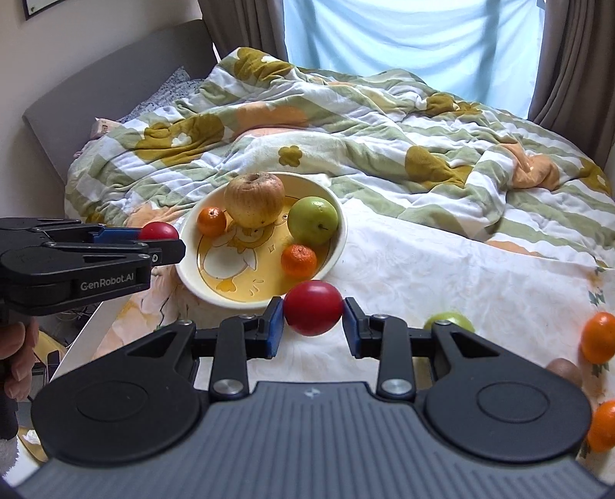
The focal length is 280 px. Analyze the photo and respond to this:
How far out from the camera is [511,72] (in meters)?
0.928

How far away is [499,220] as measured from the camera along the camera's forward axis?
560 mm

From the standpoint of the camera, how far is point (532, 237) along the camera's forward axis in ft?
1.672

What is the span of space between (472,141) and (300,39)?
107.9cm

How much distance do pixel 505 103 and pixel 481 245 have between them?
123.8 cm

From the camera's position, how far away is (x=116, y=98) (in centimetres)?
90.3

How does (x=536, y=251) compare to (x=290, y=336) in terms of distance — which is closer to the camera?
(x=290, y=336)

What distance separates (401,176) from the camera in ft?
2.163

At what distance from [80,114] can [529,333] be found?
1383mm

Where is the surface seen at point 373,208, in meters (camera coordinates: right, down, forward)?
(0.134, -0.059, 0.598)

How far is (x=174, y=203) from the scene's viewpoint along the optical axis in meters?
0.706

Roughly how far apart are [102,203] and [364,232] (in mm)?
843

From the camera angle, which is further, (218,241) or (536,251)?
(536,251)

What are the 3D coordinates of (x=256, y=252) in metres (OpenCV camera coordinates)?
(-0.061, 0.019, 0.321)

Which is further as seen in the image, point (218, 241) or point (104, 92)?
point (104, 92)

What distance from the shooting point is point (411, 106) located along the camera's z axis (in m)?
0.891

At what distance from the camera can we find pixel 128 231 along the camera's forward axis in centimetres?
19.8

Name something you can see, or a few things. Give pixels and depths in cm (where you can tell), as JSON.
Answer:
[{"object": "green fruit", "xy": [453, 318]}, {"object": "white cloth", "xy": [442, 268], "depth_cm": 28.7}]
